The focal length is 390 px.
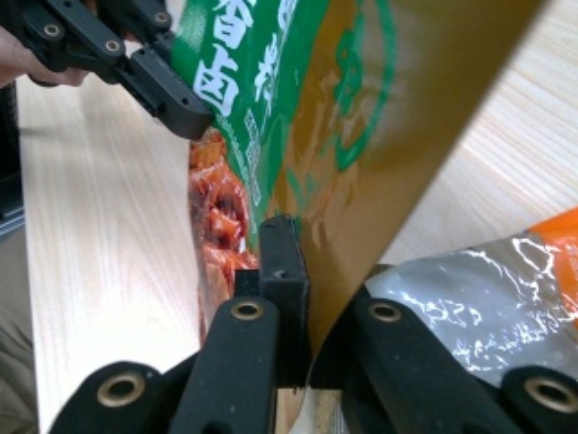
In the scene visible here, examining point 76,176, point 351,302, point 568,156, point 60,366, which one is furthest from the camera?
point 76,176

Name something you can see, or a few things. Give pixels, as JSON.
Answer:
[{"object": "gold-brown panel", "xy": [403, 127]}]

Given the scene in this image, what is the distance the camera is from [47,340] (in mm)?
214

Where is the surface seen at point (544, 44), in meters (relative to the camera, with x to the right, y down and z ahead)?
(0.189, -0.128, 0.310)

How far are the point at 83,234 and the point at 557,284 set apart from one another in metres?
0.265

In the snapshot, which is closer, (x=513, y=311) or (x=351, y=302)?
(x=351, y=302)

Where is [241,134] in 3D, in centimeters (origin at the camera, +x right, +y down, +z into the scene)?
(-2.0, -3.4, 15.9)

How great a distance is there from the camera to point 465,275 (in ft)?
0.516

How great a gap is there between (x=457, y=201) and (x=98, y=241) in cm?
22.9

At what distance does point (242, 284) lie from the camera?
90mm

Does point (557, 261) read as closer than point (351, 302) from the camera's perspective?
No

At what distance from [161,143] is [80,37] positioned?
16.0 cm

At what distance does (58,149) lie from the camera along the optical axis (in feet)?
1.062

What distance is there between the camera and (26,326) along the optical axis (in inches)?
13.30

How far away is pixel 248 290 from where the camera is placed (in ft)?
0.290

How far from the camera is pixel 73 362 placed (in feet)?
0.672

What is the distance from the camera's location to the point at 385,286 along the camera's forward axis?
0.162 metres

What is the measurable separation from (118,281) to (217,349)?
0.199 m
